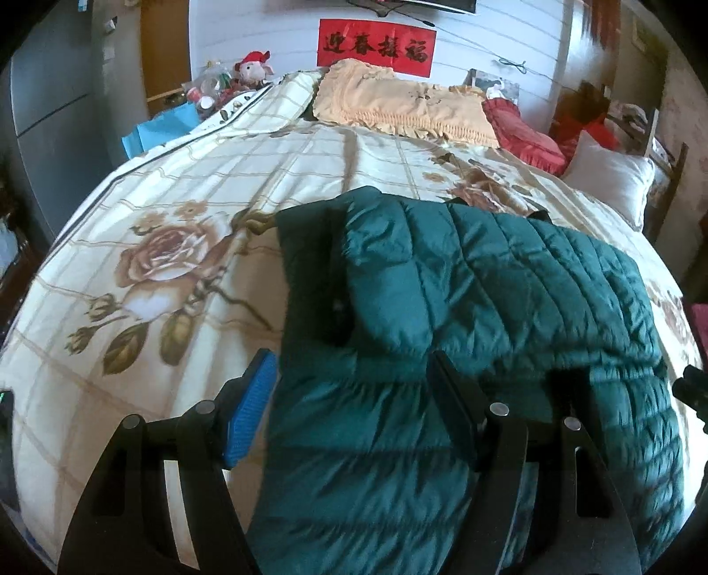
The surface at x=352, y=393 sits 154 millimetres from the camera.
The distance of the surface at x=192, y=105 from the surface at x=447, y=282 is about 990 millimetres.
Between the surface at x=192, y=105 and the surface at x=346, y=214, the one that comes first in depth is the surface at x=346, y=214.
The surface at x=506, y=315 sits 145 millimetres from the camera.
